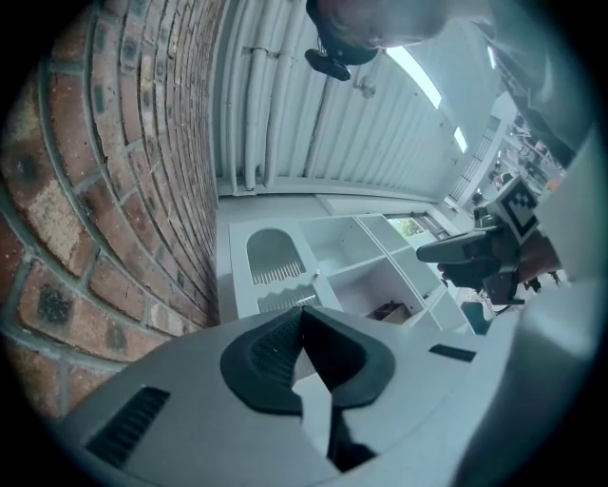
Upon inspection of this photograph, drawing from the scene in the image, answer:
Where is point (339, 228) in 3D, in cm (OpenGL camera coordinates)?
(22.9, 7.3, -87.4)

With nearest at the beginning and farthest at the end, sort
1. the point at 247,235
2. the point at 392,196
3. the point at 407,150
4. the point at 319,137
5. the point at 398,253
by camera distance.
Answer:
the point at 247,235 → the point at 398,253 → the point at 319,137 → the point at 407,150 → the point at 392,196

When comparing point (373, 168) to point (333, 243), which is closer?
point (333, 243)

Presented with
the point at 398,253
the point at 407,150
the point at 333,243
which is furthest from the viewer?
the point at 407,150

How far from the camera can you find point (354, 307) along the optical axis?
67.2cm

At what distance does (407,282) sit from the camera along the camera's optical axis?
1.869 ft

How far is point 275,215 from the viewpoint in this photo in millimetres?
1227

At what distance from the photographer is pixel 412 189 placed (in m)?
2.69

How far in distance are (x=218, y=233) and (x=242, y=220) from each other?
0.23 metres

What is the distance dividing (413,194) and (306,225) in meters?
3.19

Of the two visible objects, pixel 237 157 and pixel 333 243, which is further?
pixel 237 157

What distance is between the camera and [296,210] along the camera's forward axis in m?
1.35

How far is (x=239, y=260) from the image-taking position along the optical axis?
0.46 metres

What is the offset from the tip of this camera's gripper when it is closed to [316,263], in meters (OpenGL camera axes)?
(0.043, -0.033, -0.407)

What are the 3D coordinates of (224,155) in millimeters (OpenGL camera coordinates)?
(-705, 768, -1092)

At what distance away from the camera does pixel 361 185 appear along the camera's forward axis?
1.96 meters

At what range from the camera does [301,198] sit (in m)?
1.54

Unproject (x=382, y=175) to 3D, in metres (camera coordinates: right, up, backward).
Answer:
(1.295, 1.059, -2.045)

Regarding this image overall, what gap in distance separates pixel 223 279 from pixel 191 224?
0.41 m

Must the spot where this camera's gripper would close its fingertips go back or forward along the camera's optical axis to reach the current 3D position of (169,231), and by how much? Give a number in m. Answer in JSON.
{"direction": "forward", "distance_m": 0.151}

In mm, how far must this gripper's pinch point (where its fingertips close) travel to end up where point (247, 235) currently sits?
492

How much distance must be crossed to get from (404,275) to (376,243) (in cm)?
21.6

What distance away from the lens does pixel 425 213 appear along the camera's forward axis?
3281mm

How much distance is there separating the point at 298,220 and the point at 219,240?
0.58 metres

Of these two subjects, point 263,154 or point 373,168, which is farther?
point 373,168

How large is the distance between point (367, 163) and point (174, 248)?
220.9 cm

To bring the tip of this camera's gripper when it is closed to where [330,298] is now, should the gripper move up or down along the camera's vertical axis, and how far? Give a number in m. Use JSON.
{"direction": "down", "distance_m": 0.134}
